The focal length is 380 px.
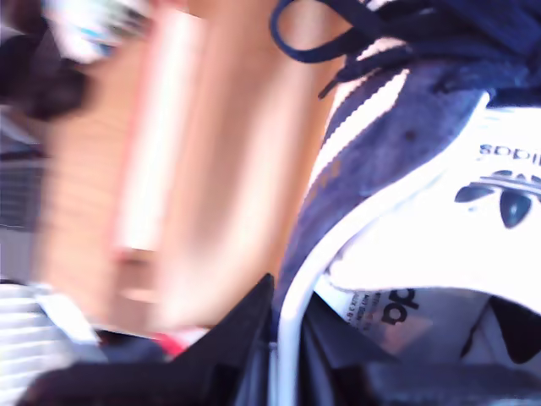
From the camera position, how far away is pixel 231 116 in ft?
1.430

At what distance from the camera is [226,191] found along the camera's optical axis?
42.4 cm

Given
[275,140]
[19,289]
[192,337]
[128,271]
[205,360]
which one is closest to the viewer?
[205,360]

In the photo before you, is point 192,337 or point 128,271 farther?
point 128,271

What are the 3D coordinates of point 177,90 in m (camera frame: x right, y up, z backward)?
(-0.120, 0.138, -0.469)

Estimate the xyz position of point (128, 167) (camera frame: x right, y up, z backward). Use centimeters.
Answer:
(-20.7, 5.1, -54.3)

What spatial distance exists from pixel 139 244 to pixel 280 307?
1.424 feet

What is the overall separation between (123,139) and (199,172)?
17.5 centimetres

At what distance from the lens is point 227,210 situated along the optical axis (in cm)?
41.9

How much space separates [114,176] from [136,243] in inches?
4.87

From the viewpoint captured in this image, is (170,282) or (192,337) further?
(170,282)

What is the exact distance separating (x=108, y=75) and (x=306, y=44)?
369 mm

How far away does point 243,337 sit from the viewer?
0.088 metres

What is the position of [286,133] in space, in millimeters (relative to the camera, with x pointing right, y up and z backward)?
(11, 71, -387)

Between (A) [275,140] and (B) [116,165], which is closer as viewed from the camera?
(A) [275,140]

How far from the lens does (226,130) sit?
0.437 m

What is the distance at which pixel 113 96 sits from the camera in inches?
22.97

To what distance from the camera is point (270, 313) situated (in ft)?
0.341

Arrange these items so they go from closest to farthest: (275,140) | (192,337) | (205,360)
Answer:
(205,360) → (192,337) → (275,140)

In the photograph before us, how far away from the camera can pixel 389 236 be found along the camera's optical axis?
88 millimetres

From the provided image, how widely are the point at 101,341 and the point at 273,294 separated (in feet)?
0.861

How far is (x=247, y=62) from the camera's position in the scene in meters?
0.432

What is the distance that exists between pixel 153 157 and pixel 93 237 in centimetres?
18.9
